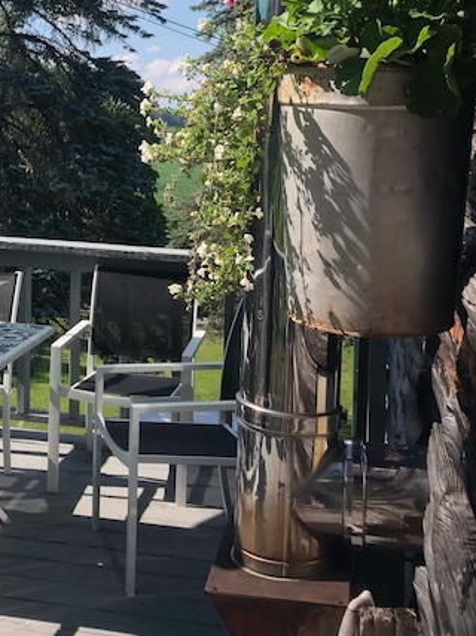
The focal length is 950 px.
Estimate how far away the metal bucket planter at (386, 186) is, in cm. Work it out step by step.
Endpoints: (385, 68), (385, 337)
True size ≈ 37.9 cm
Size in the image = 337 − 68 = 269 px
Distance from the camera = focal length × true size ÷ size in the image = 950 × 37.9 ÷ 269 = 133.8 cm
